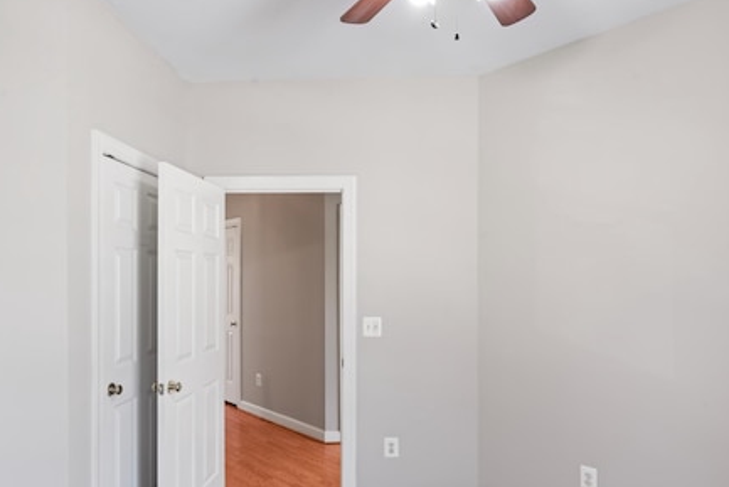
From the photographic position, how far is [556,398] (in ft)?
8.47

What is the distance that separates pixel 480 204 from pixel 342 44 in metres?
1.16

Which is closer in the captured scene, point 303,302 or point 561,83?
point 561,83

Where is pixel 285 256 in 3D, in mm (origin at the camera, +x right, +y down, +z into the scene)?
(-726, 133, 4644)

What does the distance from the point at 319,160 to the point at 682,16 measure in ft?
6.22

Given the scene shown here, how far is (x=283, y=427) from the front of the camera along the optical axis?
4.47 m

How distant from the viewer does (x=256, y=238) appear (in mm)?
4964

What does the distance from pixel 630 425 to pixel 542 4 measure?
1.95 m

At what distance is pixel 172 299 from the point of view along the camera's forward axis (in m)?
2.36

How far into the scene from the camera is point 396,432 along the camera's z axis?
2909mm

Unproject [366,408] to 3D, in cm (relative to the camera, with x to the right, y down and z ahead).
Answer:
(1, 98, 292)

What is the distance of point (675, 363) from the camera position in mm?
2207

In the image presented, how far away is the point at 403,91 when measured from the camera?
9.96ft

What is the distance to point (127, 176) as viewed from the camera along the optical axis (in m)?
2.37

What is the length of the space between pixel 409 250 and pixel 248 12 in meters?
1.47

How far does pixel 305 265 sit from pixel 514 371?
2.21 meters

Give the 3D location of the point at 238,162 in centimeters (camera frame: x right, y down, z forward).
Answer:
(-75, -47, 306)

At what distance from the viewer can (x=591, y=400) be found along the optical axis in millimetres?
2452

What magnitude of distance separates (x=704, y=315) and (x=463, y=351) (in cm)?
121

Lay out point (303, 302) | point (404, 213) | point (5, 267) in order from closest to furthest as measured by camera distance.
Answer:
point (5, 267)
point (404, 213)
point (303, 302)

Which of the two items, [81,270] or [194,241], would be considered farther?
[194,241]

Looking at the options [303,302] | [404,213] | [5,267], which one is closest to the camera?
[5,267]

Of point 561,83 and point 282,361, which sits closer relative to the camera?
point 561,83
